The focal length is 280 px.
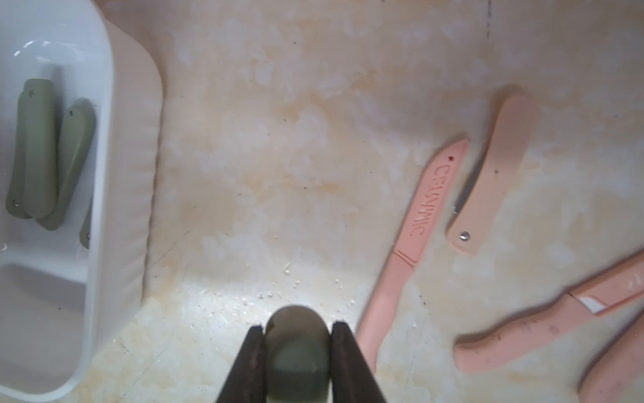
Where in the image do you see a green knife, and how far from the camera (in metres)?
(298, 370), 0.086 metres

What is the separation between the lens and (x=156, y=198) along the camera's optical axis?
0.708ft

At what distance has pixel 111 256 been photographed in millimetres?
170

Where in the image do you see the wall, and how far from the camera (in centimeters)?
[124, 191], 17.2 centimeters

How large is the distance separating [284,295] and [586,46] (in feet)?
0.81

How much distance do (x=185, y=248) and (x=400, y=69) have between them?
0.20 meters

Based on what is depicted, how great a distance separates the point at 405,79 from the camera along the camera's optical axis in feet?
0.64

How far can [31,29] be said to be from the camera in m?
0.20

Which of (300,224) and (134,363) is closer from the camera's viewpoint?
(300,224)

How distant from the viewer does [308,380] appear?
8.7 centimetres

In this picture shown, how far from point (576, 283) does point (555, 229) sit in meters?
0.04

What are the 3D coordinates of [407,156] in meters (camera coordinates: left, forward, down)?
(-0.057, 0.201, -0.030)

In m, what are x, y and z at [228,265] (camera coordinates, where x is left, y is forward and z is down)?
(0.074, 0.218, 0.046)

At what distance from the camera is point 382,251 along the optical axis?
0.687ft

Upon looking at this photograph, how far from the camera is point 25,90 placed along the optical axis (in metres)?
0.20

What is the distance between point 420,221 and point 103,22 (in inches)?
8.83

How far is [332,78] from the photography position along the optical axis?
0.20 meters

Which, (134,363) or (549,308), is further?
(134,363)
